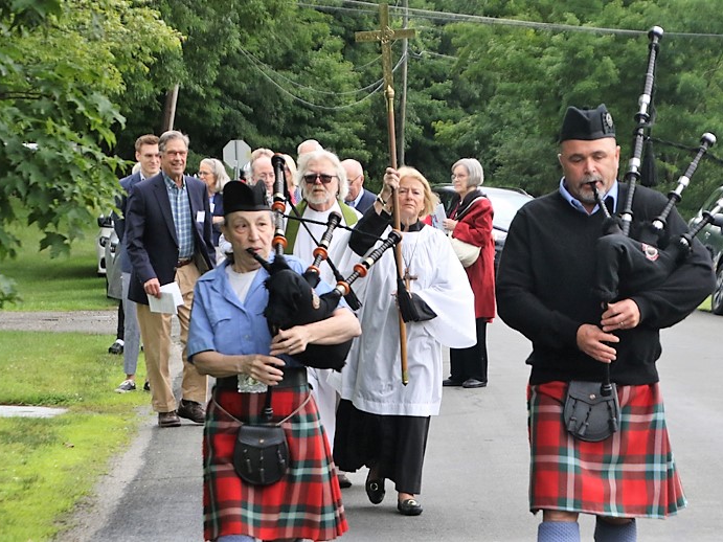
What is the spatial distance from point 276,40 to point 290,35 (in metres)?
1.77

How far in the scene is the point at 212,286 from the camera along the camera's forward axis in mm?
5779

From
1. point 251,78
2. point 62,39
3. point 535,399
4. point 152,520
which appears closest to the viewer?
point 535,399

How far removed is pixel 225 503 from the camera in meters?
5.57

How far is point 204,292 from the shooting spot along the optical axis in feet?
18.9

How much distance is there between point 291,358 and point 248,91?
4930 cm

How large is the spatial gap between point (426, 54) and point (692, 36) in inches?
1333

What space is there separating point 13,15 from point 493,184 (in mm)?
50389

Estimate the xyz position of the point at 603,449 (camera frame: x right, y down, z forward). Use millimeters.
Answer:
(842, 622, 5397)

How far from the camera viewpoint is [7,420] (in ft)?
35.8

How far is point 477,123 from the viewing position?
190ft

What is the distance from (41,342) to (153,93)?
1972 centimetres

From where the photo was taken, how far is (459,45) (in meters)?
50.3

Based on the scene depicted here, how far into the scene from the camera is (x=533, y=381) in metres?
5.54

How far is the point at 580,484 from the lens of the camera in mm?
5345

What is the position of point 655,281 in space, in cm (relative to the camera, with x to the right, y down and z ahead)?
(101, 4, 531)

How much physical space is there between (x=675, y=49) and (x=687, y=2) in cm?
130

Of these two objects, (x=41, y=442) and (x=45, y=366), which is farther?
(x=45, y=366)

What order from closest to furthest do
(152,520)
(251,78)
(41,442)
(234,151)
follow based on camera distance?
(152,520)
(41,442)
(234,151)
(251,78)

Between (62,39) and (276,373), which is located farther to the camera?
(62,39)

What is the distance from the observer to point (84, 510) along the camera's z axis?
325 inches

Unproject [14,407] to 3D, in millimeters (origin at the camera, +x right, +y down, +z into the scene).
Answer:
(-2646, 1041, 11954)

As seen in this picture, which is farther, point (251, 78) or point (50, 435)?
point (251, 78)
